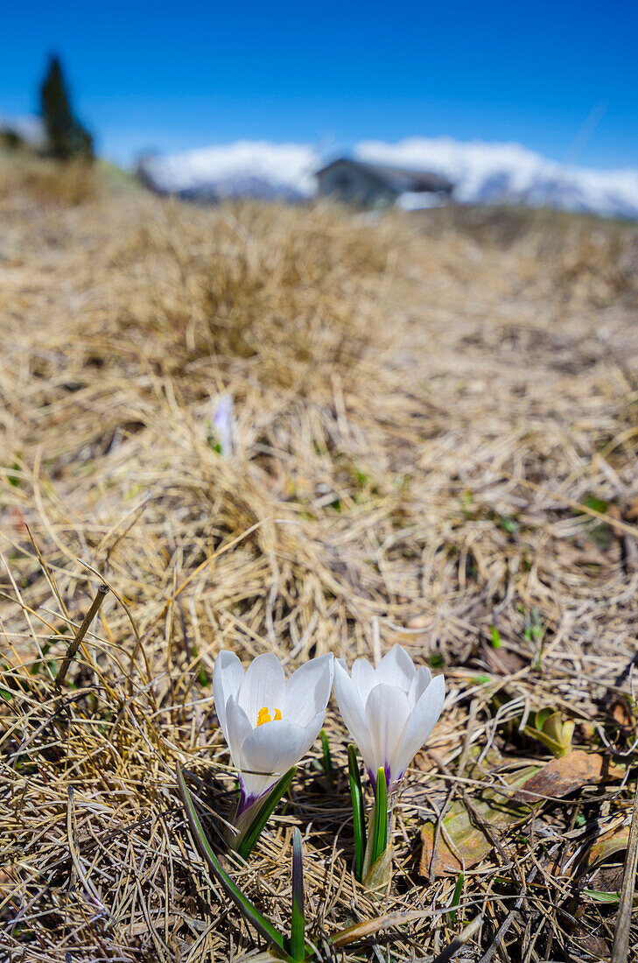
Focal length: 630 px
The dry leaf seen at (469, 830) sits 7.9 inches from the camera.
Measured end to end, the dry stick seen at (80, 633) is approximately 1.2 inches.
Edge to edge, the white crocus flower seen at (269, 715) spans 1.1 inches.
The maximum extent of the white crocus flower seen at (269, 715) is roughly 1.7 inches.
